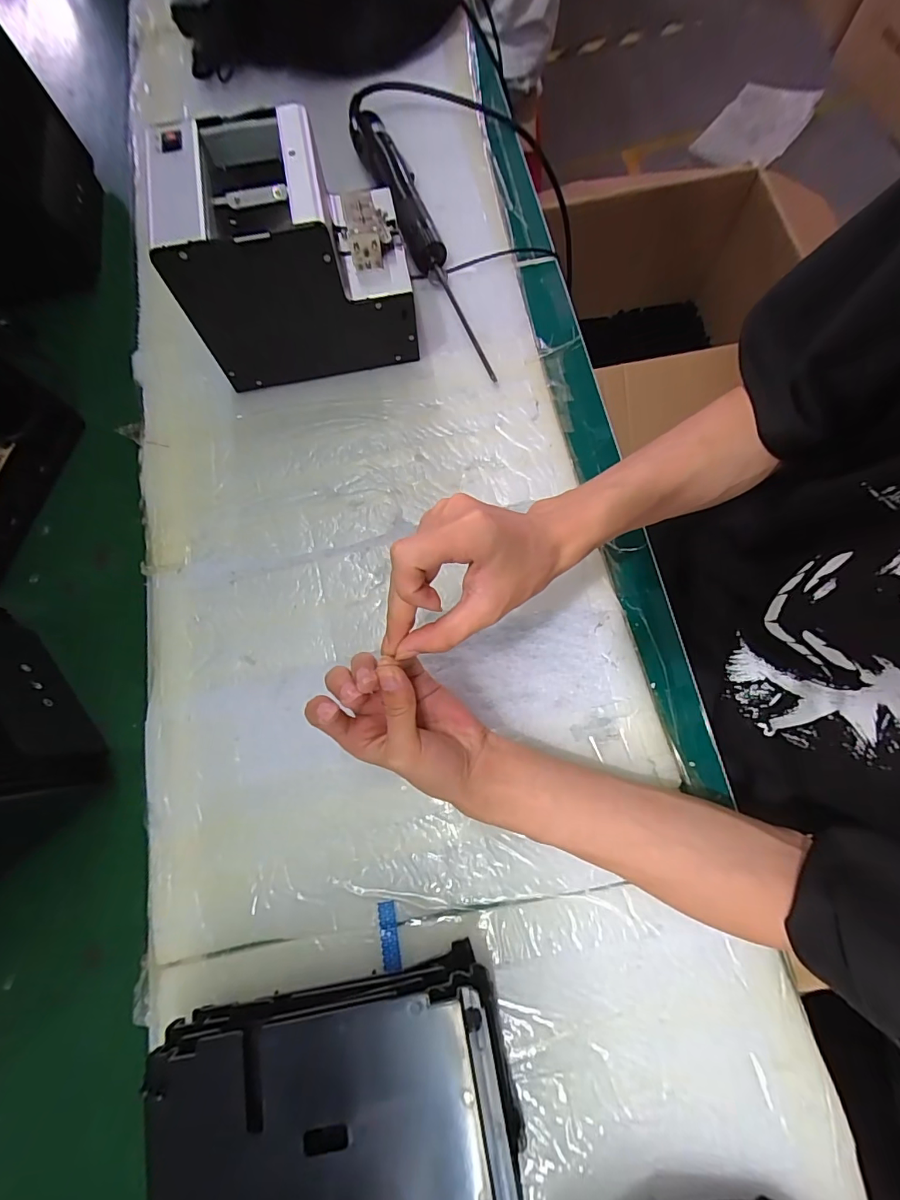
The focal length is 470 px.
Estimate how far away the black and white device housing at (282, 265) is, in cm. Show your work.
Opposite edges: (252, 110), (300, 382)
True size parallel to the image plane ~ 23.9 cm
Size in the image = sqrt((300 - 252)**2 + (382 - 110)**2) = 276 px
Depth = focal length * true size / size in the image = 470 * 23.9 / 276 = 40.7 cm
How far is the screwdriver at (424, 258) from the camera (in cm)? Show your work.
Opposite edges: (355, 112), (496, 382)
True size parallel to the image plane ~ 31.0 cm
Size in the image = sqrt((496 - 355)**2 + (382 - 112)**2) = 305 px
Depth = focal length * true size / size in the image = 470 * 31.0 / 305 = 47.8 cm
